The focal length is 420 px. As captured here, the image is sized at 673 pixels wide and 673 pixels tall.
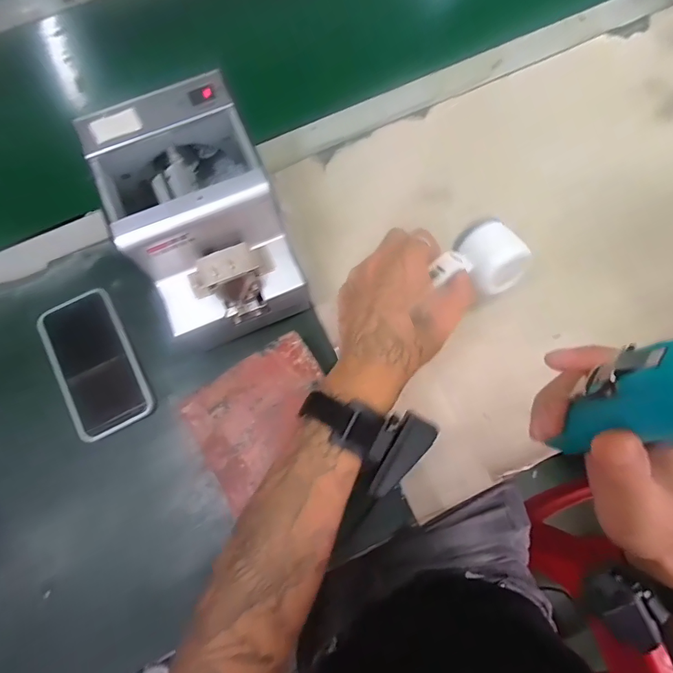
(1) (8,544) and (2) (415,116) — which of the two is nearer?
(1) (8,544)

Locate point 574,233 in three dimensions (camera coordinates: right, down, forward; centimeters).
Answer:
(27.0, -11.7, 48.0)

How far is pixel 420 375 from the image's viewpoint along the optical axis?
42.1 cm

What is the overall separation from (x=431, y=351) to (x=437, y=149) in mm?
283

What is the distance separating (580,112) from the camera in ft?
1.630

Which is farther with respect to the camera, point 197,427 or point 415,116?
point 415,116

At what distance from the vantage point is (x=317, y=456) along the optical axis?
0.296m

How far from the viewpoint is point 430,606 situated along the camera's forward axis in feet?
1.746

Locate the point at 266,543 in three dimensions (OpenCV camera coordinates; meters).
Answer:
(-0.046, 0.137, 0.281)

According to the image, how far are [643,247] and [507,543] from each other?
381 mm

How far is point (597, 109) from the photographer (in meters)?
0.495

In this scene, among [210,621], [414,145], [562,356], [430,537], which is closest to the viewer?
[562,356]

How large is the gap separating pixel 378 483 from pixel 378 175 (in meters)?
0.339

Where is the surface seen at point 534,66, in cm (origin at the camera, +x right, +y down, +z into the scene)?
(23.7, -32.4, 50.9)

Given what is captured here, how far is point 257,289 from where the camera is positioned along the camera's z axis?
36.5cm

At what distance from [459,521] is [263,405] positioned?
0.303 metres

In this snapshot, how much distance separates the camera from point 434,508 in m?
0.400

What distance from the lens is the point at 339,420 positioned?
297 mm

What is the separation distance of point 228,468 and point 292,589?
122 mm

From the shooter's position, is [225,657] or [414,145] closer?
[225,657]

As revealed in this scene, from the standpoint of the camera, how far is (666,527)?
227 mm

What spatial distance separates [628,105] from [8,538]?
2.618 ft

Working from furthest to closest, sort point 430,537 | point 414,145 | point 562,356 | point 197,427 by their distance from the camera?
point 430,537
point 414,145
point 197,427
point 562,356
